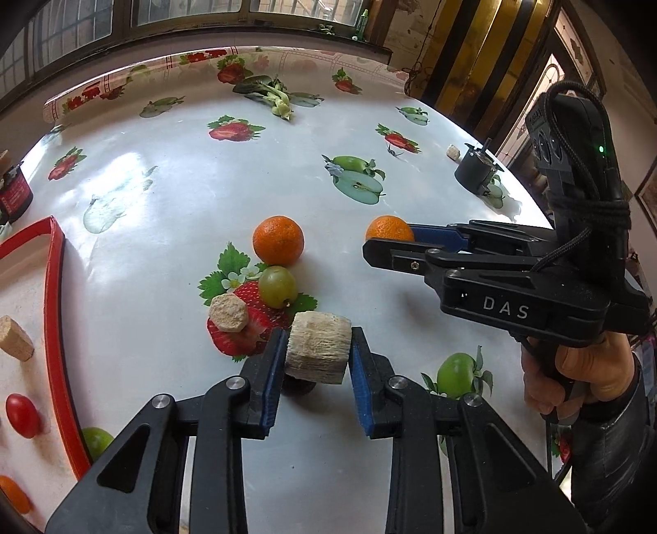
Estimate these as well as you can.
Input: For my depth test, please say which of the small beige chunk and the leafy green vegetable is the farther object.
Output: leafy green vegetable
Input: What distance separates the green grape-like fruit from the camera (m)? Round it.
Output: 0.15
